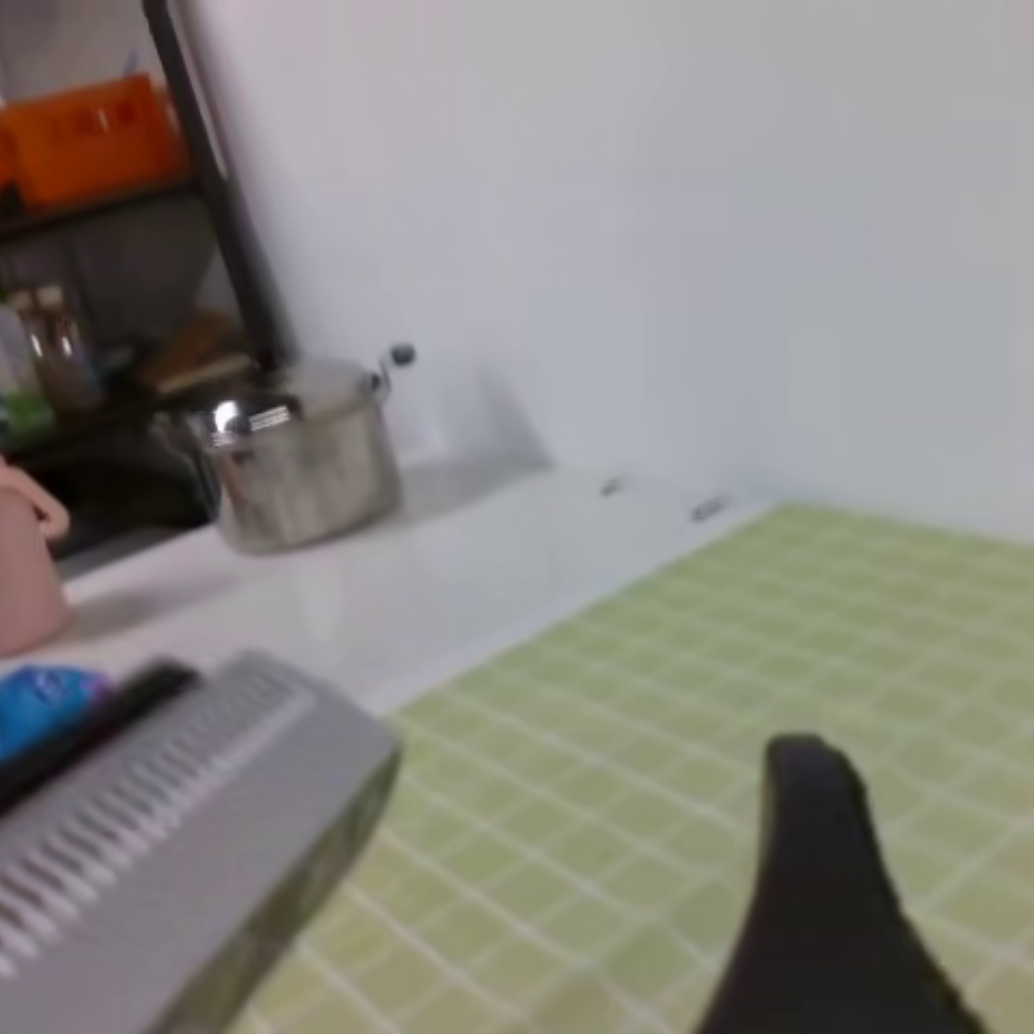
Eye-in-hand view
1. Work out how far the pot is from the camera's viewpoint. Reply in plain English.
Maybe 1.26 m.
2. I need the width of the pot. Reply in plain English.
0.19 m, roughly.
